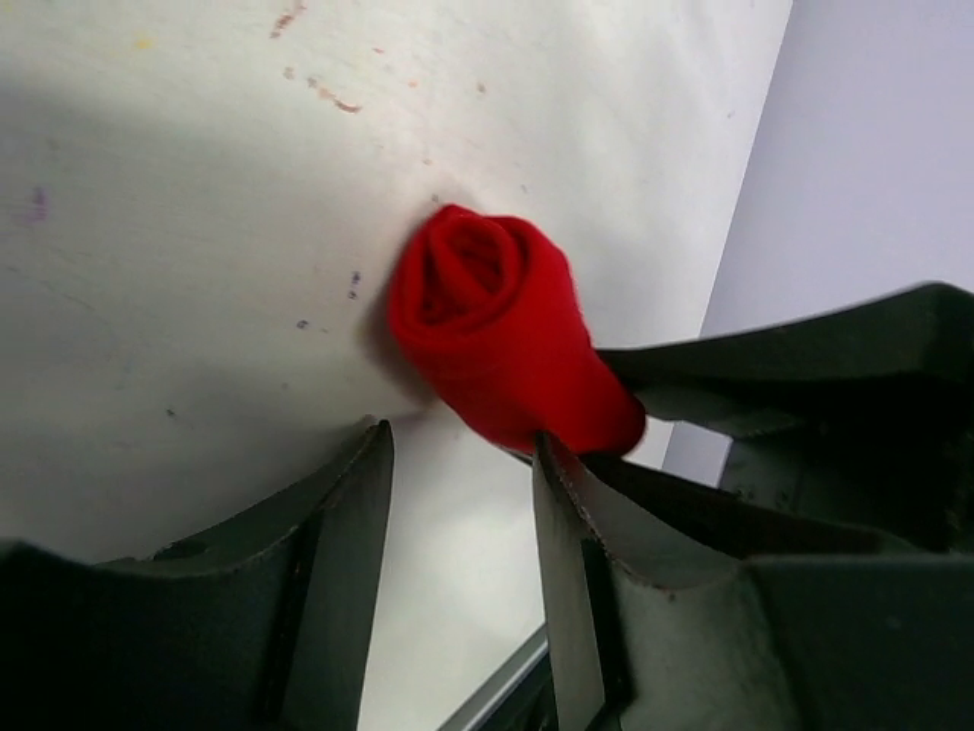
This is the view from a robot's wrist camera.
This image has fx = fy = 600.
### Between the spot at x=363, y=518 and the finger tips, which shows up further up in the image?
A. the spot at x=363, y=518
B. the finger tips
B.

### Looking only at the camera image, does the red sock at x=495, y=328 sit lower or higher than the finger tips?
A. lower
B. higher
B.

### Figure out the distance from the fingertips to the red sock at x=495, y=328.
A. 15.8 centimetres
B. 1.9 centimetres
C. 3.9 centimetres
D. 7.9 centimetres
C.

